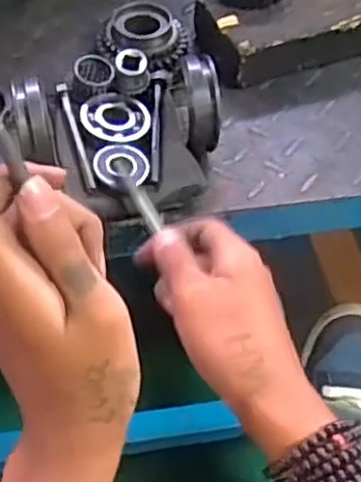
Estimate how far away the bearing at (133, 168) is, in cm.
50.4
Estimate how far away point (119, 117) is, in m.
0.525
